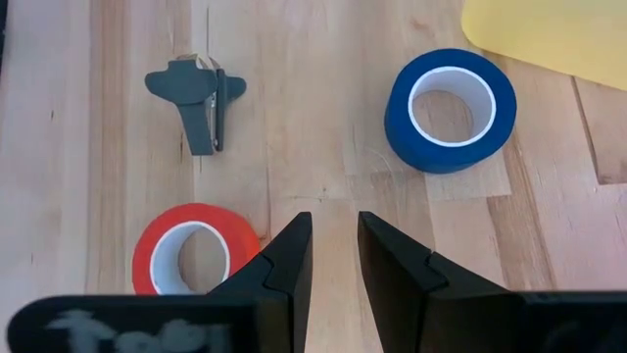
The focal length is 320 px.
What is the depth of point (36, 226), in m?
0.198
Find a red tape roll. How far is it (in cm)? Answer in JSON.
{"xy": [158, 279], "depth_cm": 16.0}
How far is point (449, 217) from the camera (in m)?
0.171
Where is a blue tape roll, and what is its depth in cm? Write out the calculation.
Position in the image: (456, 72)
Endpoints: (391, 93), (510, 132)
Size in the image = √((510 − 391)² + (132 − 93)²) = 125 px
Real size ≈ 6.0 cm
Depth = focal length × real size ÷ size in the image = 320 × 6.0 ÷ 125 = 15.4 cm
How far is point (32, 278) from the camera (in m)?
0.192
